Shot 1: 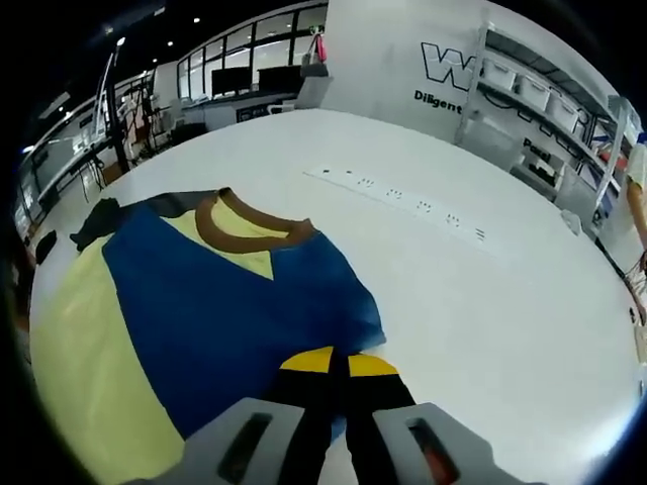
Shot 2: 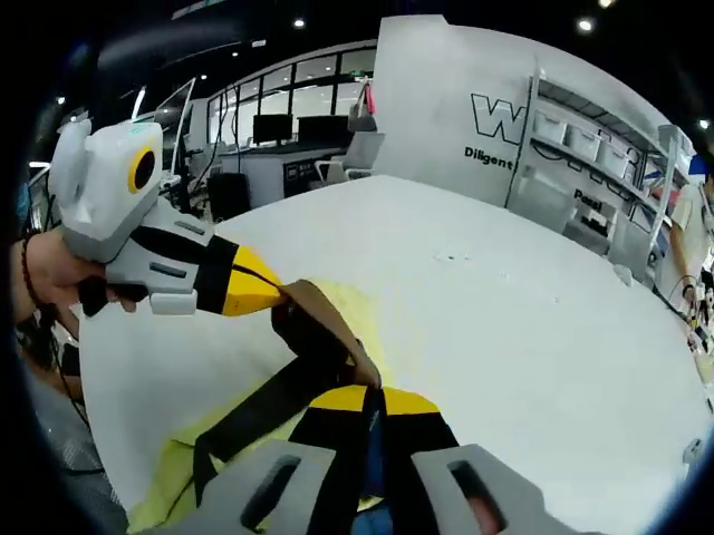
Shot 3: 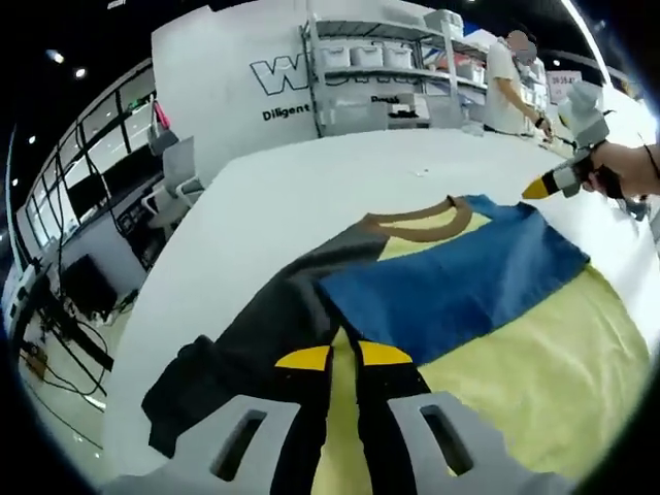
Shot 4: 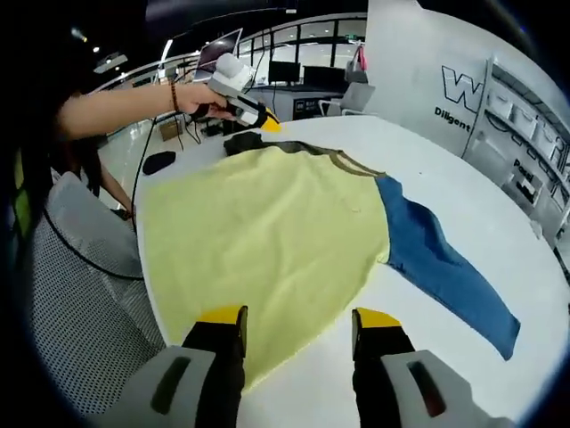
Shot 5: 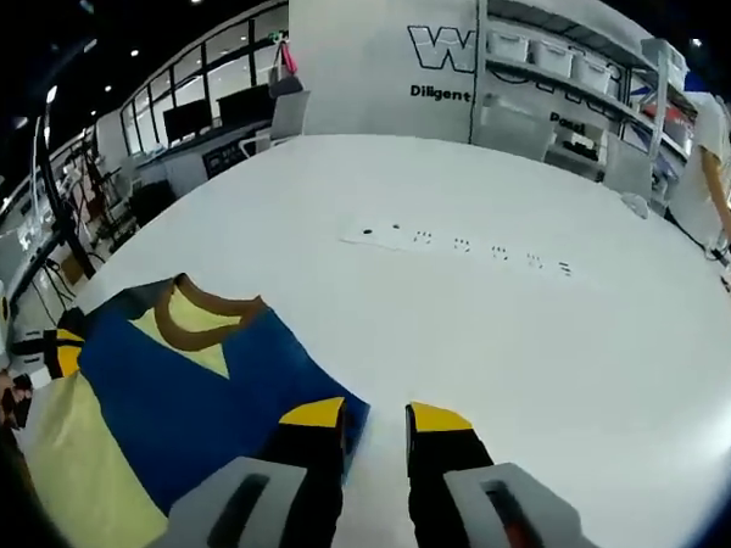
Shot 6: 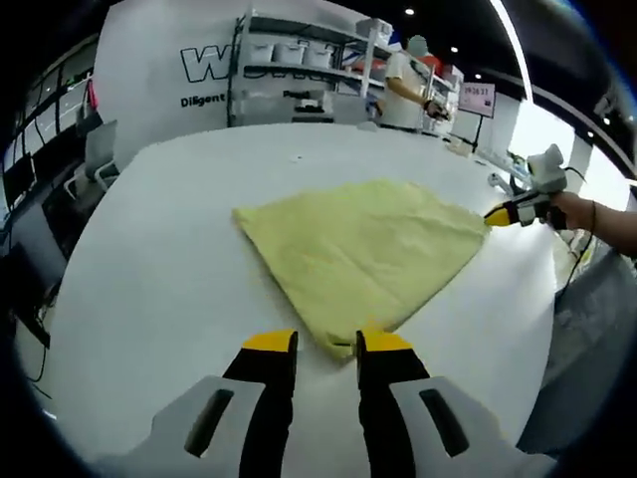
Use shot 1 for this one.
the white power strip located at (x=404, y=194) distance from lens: 26.9 centimeters
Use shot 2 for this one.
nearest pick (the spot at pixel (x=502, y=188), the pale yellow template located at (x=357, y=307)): the pale yellow template located at (x=357, y=307)
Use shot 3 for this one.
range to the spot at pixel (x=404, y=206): 27.3 centimeters
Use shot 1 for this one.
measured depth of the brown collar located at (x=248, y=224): 18.9 centimeters
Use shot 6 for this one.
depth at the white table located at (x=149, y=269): 16.3 centimeters
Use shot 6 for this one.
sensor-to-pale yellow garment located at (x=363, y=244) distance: 22.9 centimeters
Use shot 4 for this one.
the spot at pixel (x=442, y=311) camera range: 15.8 centimeters
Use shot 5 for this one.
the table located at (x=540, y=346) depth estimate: 15.8 centimeters
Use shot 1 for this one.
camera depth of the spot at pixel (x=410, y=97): 175.3 centimeters
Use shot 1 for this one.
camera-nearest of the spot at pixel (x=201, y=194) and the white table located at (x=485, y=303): the white table located at (x=485, y=303)
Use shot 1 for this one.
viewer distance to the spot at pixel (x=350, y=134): 47.1 centimeters
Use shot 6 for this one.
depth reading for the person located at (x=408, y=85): 114.4 centimeters
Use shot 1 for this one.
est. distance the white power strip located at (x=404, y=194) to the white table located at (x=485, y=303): 17.4 centimeters
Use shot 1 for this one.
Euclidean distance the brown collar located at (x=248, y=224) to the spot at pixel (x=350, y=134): 40.6 centimeters
